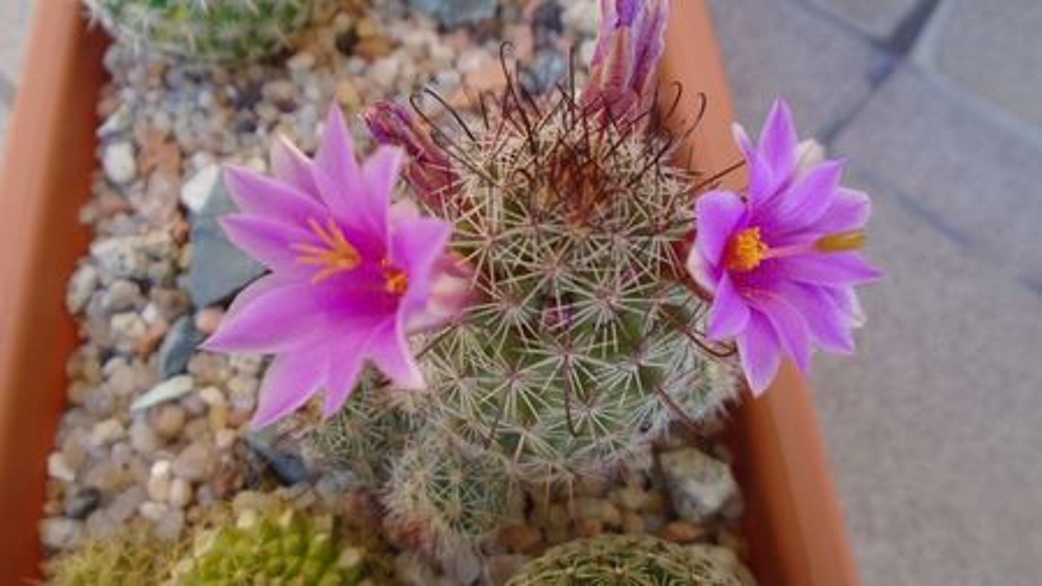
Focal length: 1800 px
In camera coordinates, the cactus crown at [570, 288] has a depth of 30.7 centimeters.
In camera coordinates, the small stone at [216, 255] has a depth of 41.9 centimeters.
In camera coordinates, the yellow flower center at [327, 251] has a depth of 27.6 centimeters.
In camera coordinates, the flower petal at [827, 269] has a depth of 29.4 centimeters.
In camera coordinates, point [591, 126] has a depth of 31.9 centimeters.
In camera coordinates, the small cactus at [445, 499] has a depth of 36.3 centimeters.
